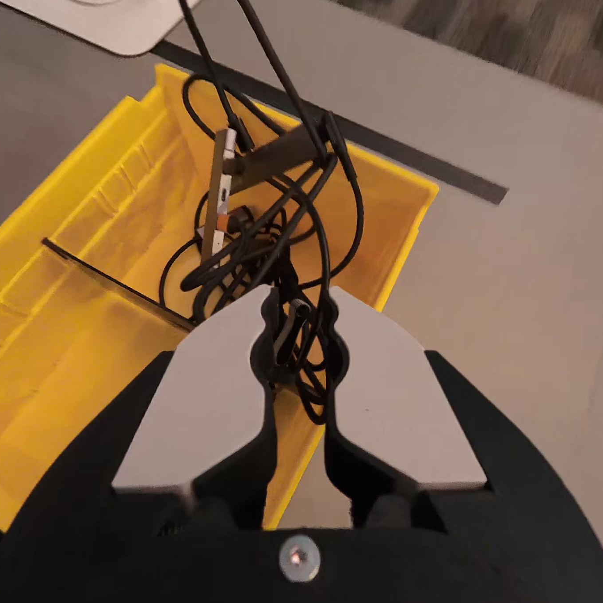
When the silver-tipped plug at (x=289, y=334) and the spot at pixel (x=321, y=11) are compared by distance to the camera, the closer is the silver-tipped plug at (x=289, y=334).
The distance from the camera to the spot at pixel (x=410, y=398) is 8 centimetres.
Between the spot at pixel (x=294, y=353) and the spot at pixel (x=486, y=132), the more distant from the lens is the spot at pixel (x=486, y=132).
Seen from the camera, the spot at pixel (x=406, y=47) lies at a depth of 41 centimetres.
